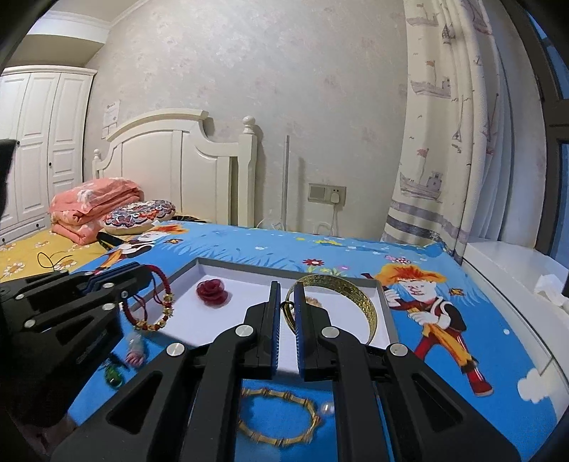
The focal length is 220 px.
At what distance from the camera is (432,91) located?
51.3 centimetres

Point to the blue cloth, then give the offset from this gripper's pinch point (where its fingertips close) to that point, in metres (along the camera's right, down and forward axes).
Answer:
[249, 249], offset (-0.082, -0.005, 0.347)

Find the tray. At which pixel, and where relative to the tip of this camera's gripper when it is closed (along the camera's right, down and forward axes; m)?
(386, 313), offset (0.120, 0.058, 0.105)

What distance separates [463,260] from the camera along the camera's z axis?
39.2cm

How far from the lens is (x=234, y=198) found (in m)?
1.094

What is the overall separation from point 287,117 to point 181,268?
0.894 metres

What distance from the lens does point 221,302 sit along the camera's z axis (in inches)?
10.97

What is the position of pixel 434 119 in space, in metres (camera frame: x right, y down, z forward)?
(0.497, -0.388, 0.535)

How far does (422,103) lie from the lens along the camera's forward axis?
1.812 feet

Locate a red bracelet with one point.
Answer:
(151, 306)

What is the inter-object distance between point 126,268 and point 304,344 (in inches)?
5.39

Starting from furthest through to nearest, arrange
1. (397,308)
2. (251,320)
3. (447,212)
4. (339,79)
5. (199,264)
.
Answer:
(339,79), (447,212), (199,264), (397,308), (251,320)

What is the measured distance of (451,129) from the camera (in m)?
0.469

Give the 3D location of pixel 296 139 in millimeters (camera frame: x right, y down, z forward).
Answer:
(47, -448, 962)

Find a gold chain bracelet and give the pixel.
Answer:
(281, 418)

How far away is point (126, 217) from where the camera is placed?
75.0cm

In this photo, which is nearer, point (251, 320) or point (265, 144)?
point (251, 320)

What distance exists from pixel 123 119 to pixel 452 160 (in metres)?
1.991

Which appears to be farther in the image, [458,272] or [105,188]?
[105,188]

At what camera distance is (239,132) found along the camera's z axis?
1011mm

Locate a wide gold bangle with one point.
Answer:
(359, 295)

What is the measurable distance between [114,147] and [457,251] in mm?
2005
